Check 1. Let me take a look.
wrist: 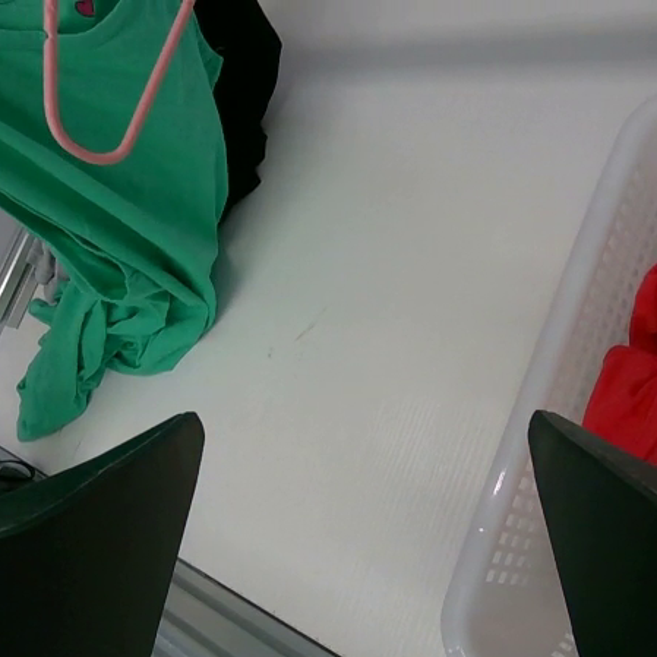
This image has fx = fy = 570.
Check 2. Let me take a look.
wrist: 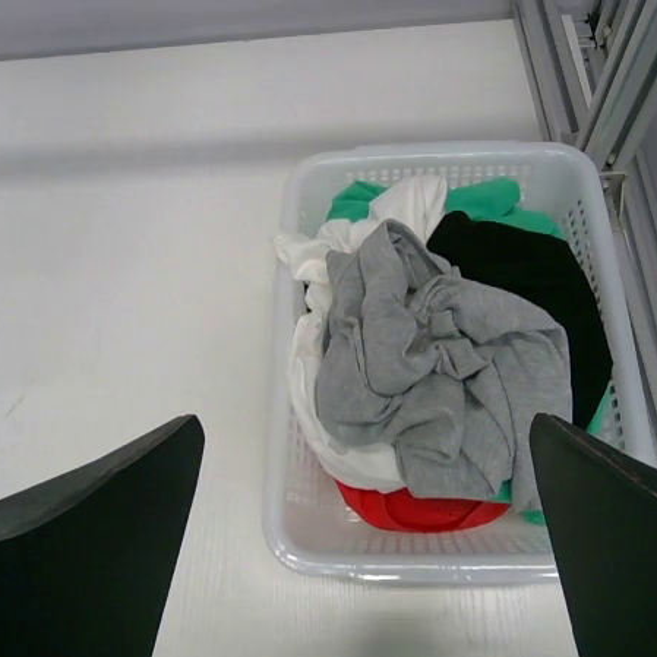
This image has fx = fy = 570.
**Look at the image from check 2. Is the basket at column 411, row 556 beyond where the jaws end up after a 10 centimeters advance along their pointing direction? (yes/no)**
no

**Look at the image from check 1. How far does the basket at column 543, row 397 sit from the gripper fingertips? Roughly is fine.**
18 centimeters

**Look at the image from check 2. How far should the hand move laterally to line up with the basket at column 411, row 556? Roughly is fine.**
right: 3 centimeters

